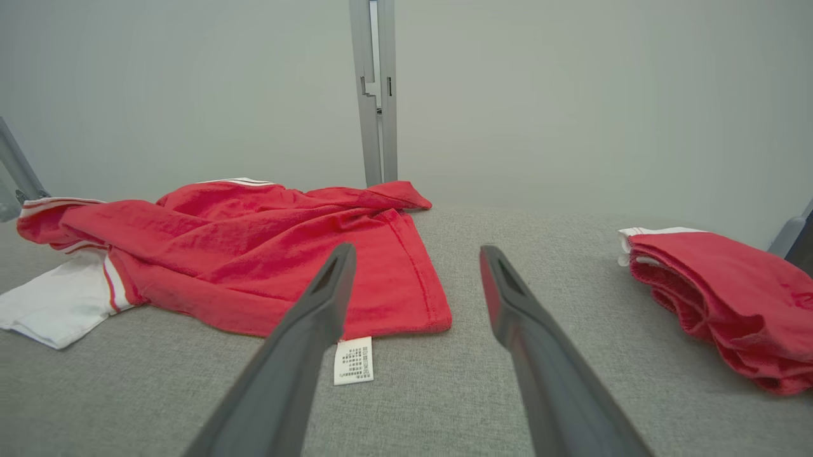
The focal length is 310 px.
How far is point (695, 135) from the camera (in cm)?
60.5
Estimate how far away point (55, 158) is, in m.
0.825
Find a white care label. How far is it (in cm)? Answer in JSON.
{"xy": [354, 351], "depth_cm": 21.7}
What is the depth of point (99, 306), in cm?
25.3
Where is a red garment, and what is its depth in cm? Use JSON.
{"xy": [218, 251], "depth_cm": 28.8}
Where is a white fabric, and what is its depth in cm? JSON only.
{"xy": [54, 308], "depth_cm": 25.6}
